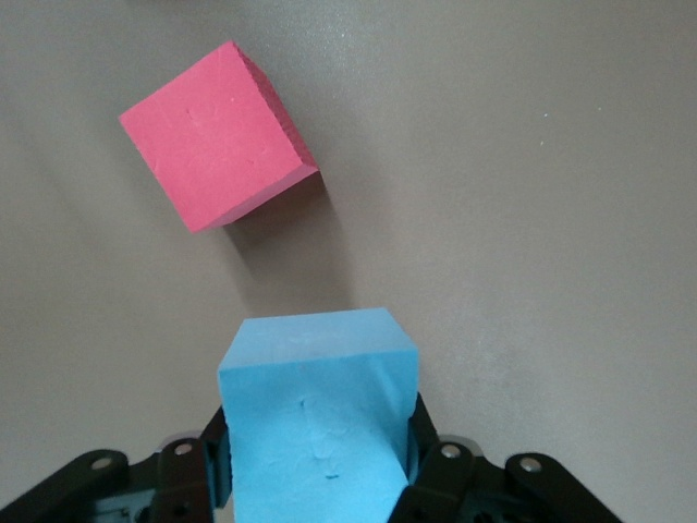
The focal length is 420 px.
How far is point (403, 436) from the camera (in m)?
0.132
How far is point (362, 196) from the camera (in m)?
0.245
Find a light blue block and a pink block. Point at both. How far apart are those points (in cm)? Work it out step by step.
Light blue block: at (318, 387), depth ≈ 12.5 cm
Pink block: at (216, 136), depth ≈ 18.5 cm
Offset in the image plane ≈ 10.5 cm
Depth offset = 18.5 - 12.5 = 6.0 cm
Distance = √(offset in the image plane² + depth offset²) = √(10.5² + 6.0²) = 12.1 cm
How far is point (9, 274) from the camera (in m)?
0.265
